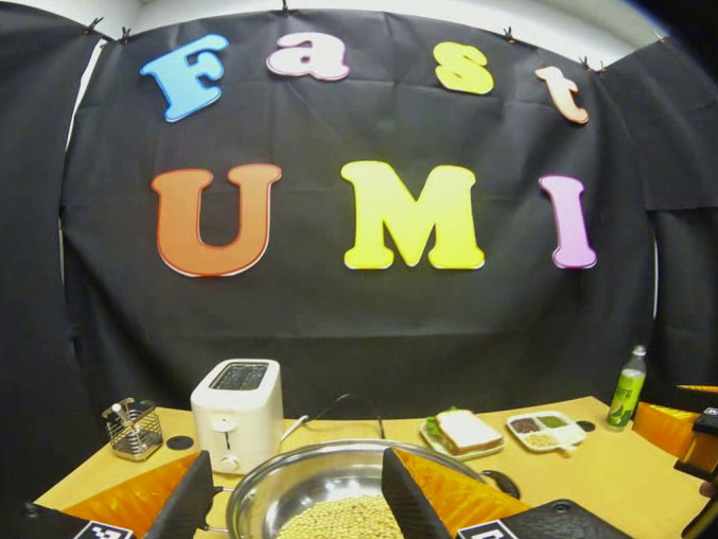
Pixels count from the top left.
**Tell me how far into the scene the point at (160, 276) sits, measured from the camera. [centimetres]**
approximately 68.4 centimetres

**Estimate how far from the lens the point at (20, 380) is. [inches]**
approximately 16.5 inches

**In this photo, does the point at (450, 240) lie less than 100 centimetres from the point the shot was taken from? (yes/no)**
yes

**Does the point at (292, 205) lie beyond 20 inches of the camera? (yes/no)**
yes

